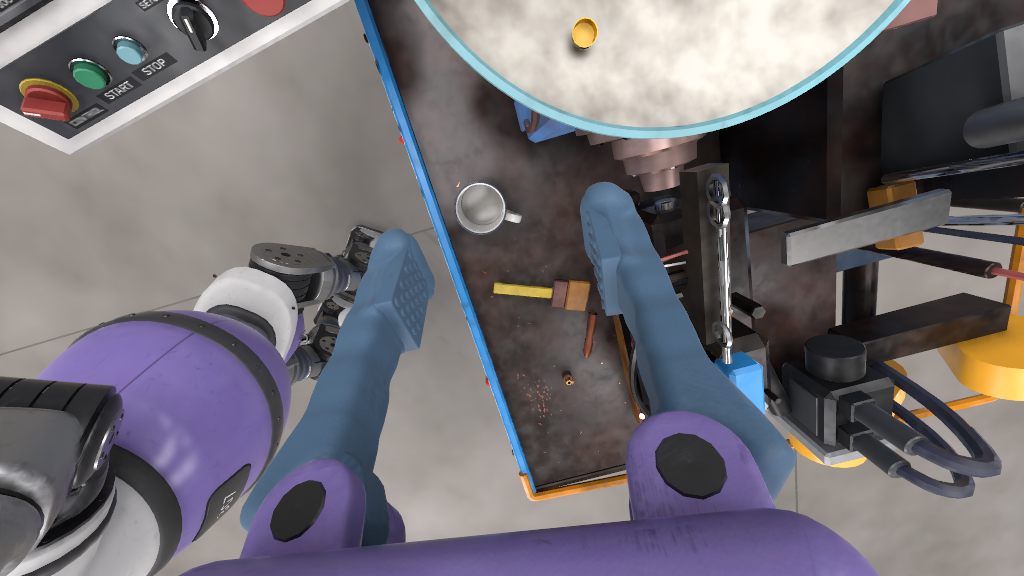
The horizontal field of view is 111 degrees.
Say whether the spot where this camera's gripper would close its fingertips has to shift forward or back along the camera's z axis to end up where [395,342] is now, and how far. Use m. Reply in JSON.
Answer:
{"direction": "back", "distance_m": 0.025}

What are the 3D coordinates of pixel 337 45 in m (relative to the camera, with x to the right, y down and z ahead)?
(-0.610, -0.847, 1.254)

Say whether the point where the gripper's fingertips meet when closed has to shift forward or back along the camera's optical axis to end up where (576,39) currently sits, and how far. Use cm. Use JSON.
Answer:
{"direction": "forward", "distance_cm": 10.7}

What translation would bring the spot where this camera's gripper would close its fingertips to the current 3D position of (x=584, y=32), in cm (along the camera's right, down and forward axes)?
(5.2, -15.4, 10.6)

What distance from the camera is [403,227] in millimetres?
1463

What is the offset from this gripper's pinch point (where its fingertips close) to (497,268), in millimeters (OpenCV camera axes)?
(-25, -22, 587)

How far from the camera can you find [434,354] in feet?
5.42

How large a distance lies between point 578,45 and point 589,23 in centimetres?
1.6

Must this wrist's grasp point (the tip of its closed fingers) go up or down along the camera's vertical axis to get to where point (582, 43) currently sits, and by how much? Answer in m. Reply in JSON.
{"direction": "up", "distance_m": 0.148}

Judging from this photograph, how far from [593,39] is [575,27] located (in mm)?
14

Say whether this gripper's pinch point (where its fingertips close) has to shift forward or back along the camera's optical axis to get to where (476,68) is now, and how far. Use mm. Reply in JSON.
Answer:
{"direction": "forward", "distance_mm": 96}

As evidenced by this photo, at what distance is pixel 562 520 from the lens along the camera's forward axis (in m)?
2.02

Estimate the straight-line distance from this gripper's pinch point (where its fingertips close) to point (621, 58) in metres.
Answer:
0.20

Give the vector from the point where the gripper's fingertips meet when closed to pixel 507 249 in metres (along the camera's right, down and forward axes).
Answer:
(-0.005, -0.059, 0.575)

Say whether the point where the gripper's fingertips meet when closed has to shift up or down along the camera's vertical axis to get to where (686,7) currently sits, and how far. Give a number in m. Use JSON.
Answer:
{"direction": "up", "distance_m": 0.170}

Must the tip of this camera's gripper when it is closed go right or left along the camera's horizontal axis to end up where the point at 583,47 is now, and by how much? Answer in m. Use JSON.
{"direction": "right", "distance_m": 0.051}

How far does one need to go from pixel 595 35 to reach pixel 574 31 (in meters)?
0.01

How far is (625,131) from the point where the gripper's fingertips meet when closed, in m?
0.16

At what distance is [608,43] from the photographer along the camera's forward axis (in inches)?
9.59

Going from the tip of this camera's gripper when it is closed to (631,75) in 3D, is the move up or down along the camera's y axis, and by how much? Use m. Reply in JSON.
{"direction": "up", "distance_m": 0.131}
